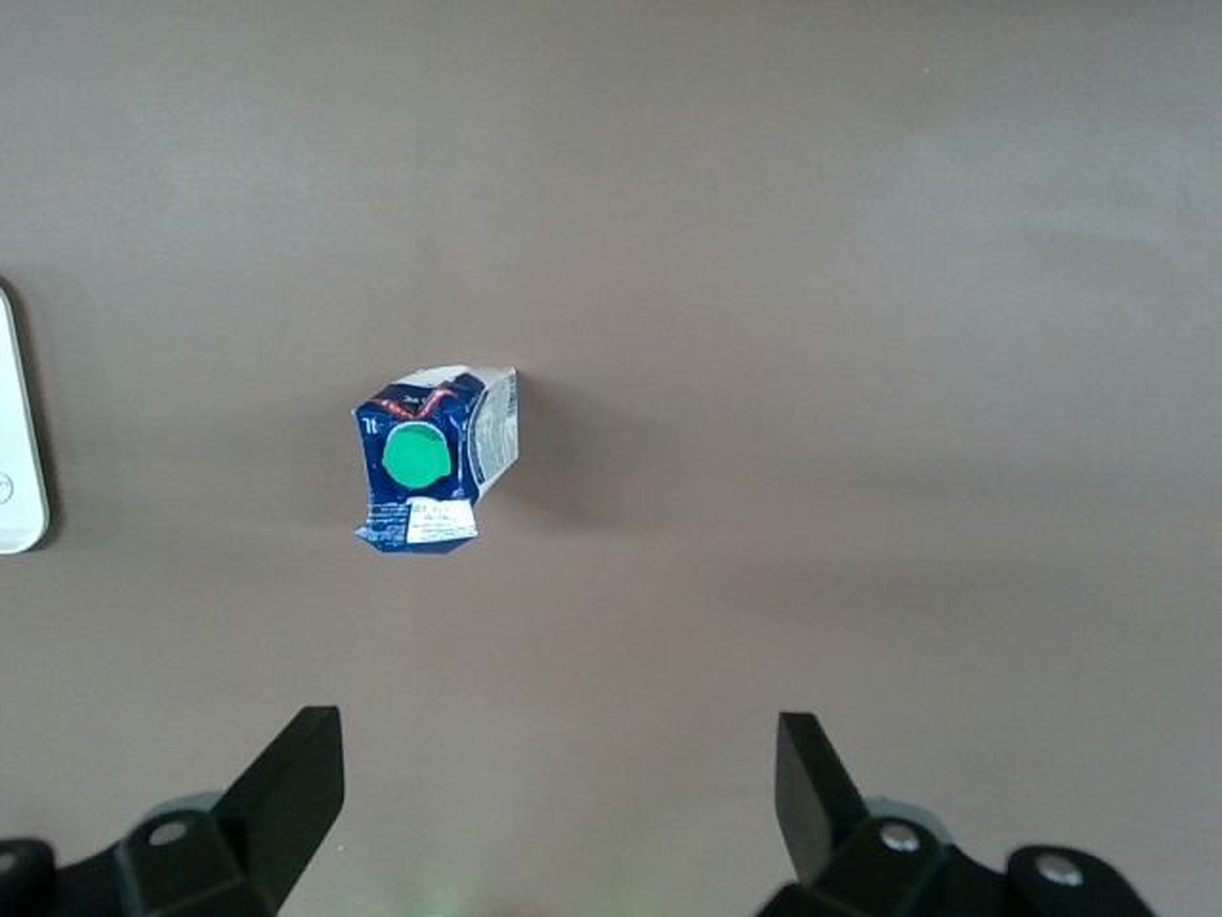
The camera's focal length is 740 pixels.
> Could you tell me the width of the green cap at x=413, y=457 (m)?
0.035 m.
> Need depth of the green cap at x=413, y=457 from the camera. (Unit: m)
0.374 m.
